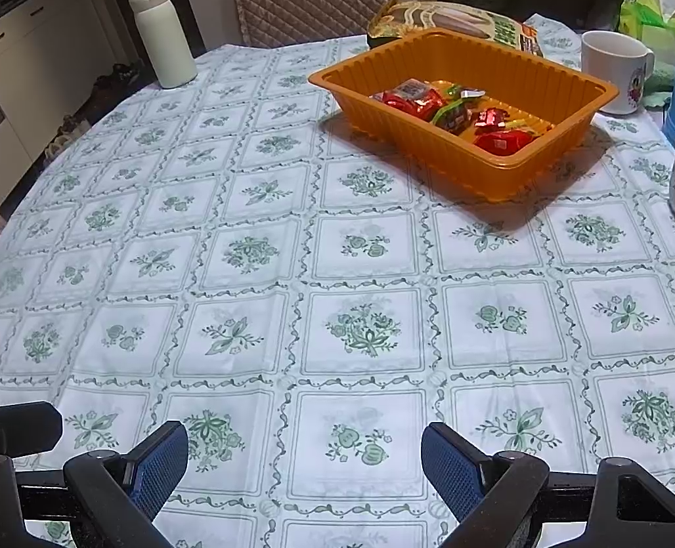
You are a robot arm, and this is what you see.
The yellow-green snack bag at (457, 20) to the surface at (630, 98), how far (cm)?
around 29.7 centimetres

Can you tell if the surface at (228, 430) is closer to the camera than the yellow-green snack bag at (457, 20)?
yes

I'm trying to tell which is farther from the camera, the surface at (350, 428) or the surface at (630, 98).
the surface at (630, 98)

Measure how far the surface at (383, 494) and the surface at (356, 142) are from each other. Give it in cm.
around 37.3 centimetres

How much deeper does the surface at (356, 142) sit in the image than the surface at (450, 366) (cm)?
around 20.2 centimetres

